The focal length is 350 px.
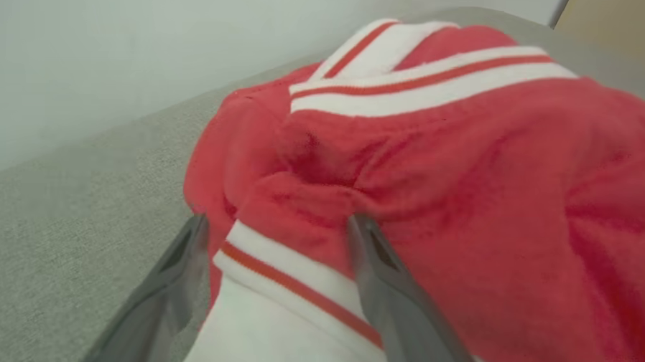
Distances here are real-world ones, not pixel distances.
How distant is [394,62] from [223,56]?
0.392 meters

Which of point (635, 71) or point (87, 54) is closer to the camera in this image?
point (87, 54)

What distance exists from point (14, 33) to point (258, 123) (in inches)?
13.03

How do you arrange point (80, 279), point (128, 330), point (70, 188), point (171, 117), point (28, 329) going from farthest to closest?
point (171, 117), point (70, 188), point (80, 279), point (28, 329), point (128, 330)

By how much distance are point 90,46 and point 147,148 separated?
20.4 centimetres

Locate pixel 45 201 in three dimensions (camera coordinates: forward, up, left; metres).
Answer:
(0.182, -0.011, 0.163)

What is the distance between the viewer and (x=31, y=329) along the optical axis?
126mm

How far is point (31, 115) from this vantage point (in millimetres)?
332

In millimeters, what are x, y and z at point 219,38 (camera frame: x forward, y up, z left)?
(446, 182, 132)

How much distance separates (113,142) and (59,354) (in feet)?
0.515

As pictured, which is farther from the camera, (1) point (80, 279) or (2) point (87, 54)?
(2) point (87, 54)

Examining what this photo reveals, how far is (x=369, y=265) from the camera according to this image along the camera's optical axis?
8.5cm

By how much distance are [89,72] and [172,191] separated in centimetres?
25.7

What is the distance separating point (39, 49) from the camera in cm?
31.3

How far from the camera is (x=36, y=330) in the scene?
12.6 centimetres

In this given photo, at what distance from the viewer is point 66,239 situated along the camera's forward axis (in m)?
0.163

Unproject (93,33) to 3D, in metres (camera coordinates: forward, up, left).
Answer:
(0.341, 0.155, 0.236)

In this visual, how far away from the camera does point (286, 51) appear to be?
1.748 ft

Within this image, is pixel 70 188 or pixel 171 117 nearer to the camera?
pixel 70 188

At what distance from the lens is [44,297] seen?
13.7cm

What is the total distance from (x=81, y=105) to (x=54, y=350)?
0.330m

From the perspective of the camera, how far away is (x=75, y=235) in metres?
0.166

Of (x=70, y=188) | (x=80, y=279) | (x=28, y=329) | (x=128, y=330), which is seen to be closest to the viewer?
(x=128, y=330)
